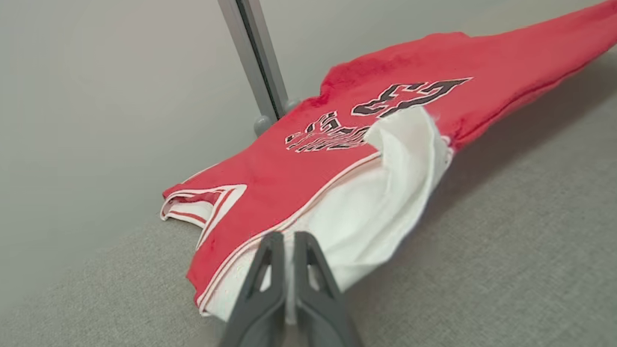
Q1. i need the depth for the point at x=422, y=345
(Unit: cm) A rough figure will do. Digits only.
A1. 18

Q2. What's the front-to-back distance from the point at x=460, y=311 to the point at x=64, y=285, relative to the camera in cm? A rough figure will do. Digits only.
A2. 13

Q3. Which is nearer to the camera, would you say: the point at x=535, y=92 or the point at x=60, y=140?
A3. point at x=535, y=92

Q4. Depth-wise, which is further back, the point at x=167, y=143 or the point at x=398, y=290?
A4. point at x=167, y=143

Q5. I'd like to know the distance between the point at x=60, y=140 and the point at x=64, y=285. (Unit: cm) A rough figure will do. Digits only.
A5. 32

